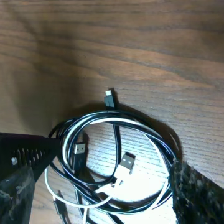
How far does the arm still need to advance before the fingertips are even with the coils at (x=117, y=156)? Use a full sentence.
Along the tool axis, the coils at (x=117, y=156) sits beyond the tool tip by 10.7 cm.
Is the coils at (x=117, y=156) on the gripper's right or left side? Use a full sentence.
From the hand's current position, the coils at (x=117, y=156) is to the right.
